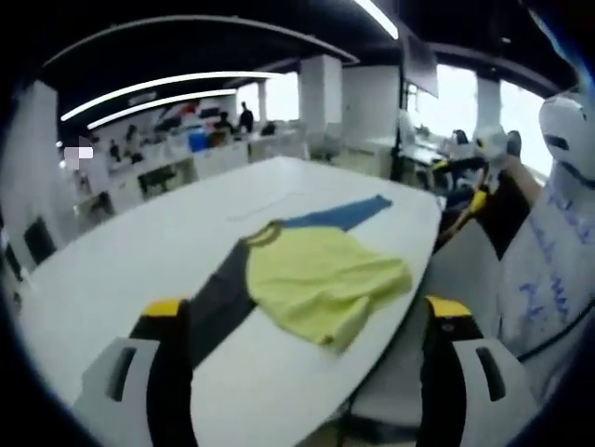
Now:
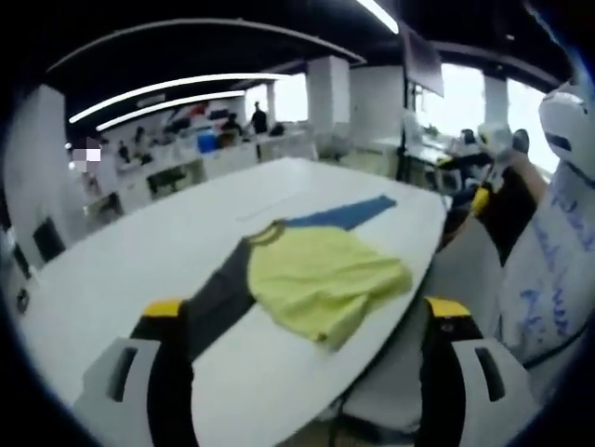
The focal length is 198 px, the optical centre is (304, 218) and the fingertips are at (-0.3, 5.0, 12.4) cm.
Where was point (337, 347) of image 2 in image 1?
[342, 349]
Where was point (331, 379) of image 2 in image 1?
[337, 382]
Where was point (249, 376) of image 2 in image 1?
[254, 383]
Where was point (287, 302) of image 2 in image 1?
[290, 304]
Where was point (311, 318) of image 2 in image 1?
[315, 320]
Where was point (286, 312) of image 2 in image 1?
[289, 315]
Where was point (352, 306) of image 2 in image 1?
[356, 308]
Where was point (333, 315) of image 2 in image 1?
[336, 317]
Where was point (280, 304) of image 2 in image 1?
[282, 307]
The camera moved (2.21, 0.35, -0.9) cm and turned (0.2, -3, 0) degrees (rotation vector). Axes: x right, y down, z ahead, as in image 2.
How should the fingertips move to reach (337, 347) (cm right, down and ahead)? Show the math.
Same point in image 1: (342, 349)
Lens distortion: too large to triangulate
Depth: about 27.8 cm
Right of the camera: about 5.5 cm
Down from the camera: about 21.5 cm
Offset = (right, down, depth) - fingertips = (5.5, 21.5, 27.8) - (-0.3, 5.0, 12.4) = (5.8, 16.5, 15.4) cm
Between the fingers? no
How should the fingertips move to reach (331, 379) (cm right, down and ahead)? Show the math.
Same point in image 1: (337, 382)
Lens distortion: too large to triangulate
Depth: about 22.7 cm
Right of the camera: about 4.2 cm
Down from the camera: about 24.5 cm
Offset = (right, down, depth) - fingertips = (4.2, 24.5, 22.7) - (-0.3, 5.0, 12.4) = (4.5, 19.5, 10.3) cm
Between the fingers? no
